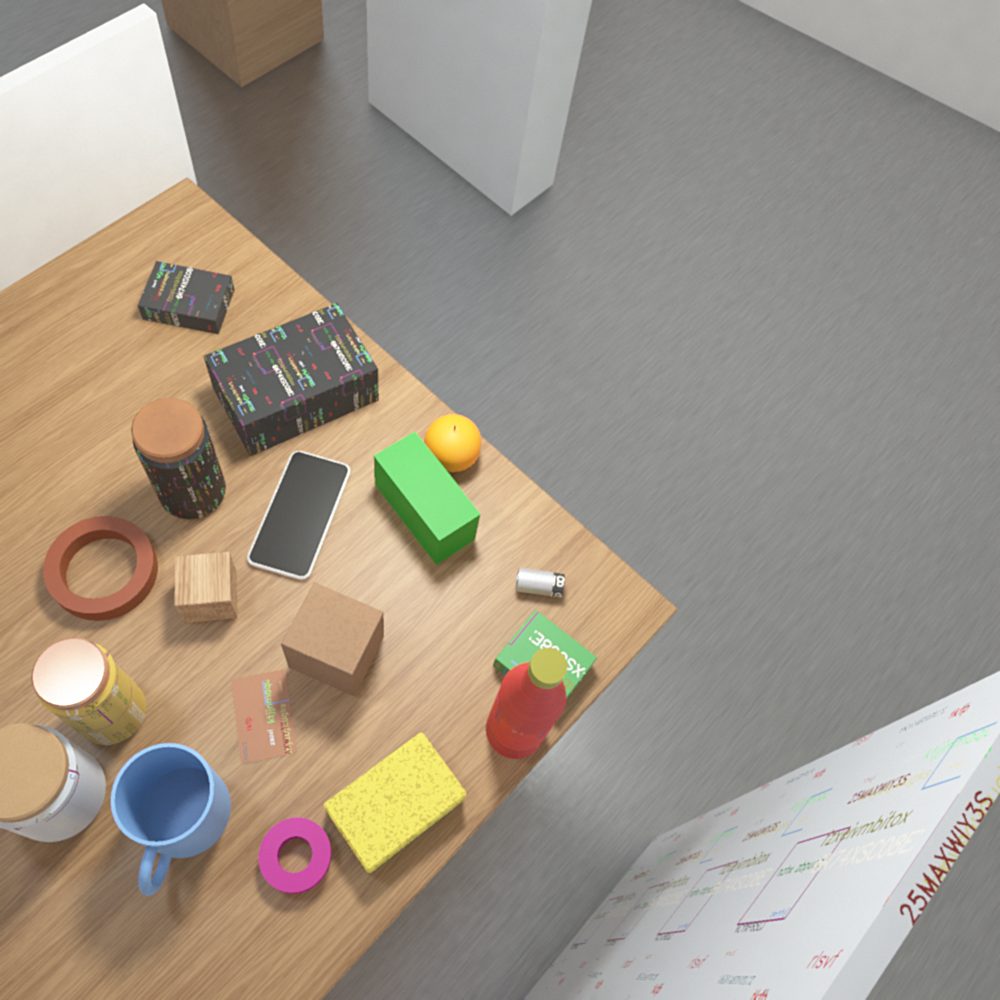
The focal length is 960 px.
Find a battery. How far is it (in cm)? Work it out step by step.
Position in the image: (540, 582)
Edge pixels: (516, 579), (563, 585)
Size in pixels = sqrt((563 - 516)**2 + (585 - 579)**2) = 47 px
True size ~ 5.0 cm
Distance from the camera = focal length * true size / size in pixels = 960 * 5.0 / 47 = 102.1 cm
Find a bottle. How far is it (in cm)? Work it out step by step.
Position in the image: (528, 704)
Edge pixels: (500, 687), (558, 717)
Size in pixels = sqrt((558 - 500)**2 + (717 - 687)**2) = 65 px
True size ~ 5.6 cm
Distance from the camera = focal length * true size / size in pixels = 960 * 5.6 / 65 = 82.7 cm
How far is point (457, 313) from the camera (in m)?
2.185
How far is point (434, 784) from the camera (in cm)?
91.0
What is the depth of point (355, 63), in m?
2.499
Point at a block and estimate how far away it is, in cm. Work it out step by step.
Position in the image: (205, 587)
Edge pixels: (202, 554), (208, 620)
Size in pixels = sqrt((208 - 202)**2 + (620 - 554)**2) = 66 px
True size ~ 6.8 cm
Distance from the camera = focal length * true size / size in pixels = 960 * 6.8 / 66 = 98.9 cm
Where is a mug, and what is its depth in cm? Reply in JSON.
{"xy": [169, 807], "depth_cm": 90.7}
